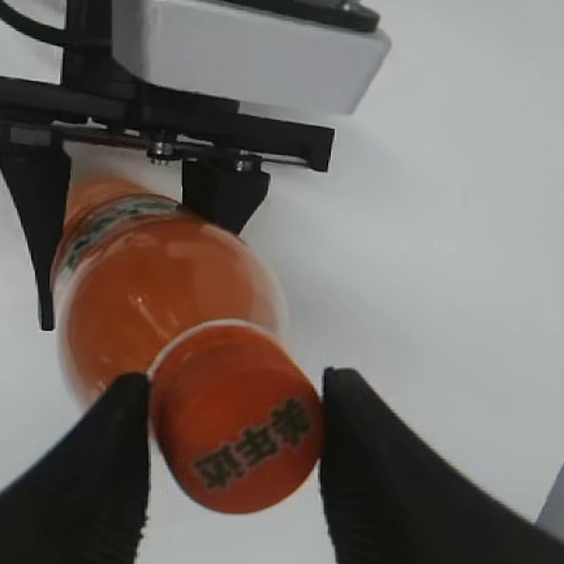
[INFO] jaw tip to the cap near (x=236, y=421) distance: 1.4 centimetres
